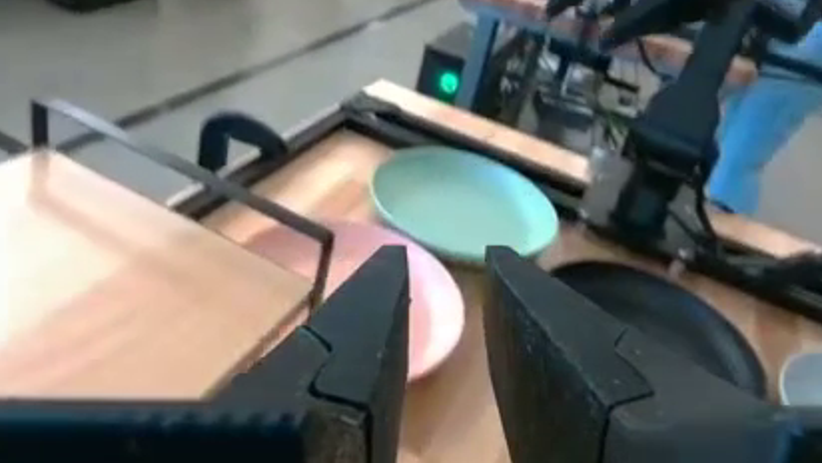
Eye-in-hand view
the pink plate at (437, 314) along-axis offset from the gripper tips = 36.4 centimeters.
